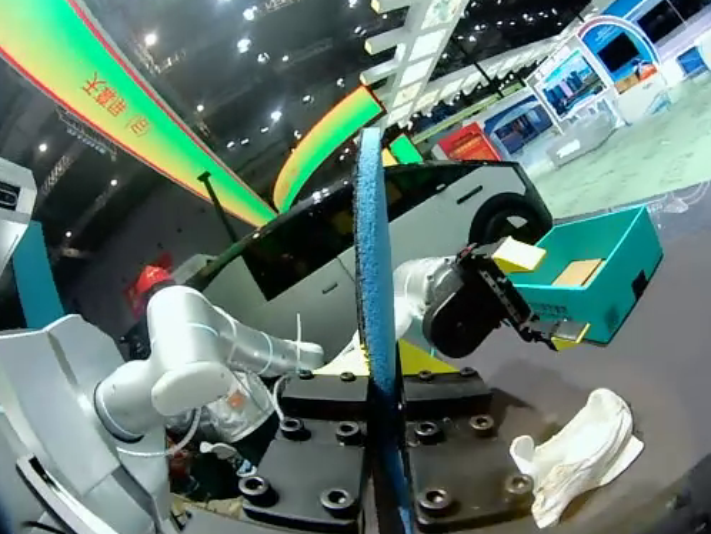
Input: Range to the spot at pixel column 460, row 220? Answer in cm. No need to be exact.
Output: The spot at pixel column 460, row 220 sits about 276 centimeters away.
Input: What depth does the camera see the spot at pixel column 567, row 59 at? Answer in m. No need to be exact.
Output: Somewhere near 4.61 meters.
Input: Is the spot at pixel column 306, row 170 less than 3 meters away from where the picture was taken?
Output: No
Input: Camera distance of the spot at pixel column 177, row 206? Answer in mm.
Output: Looks like 6450 millimeters.
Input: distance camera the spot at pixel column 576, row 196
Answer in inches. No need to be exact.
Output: The depth is 137 inches.
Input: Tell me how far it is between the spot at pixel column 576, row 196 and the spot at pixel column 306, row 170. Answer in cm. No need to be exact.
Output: That's roughly 552 centimeters.
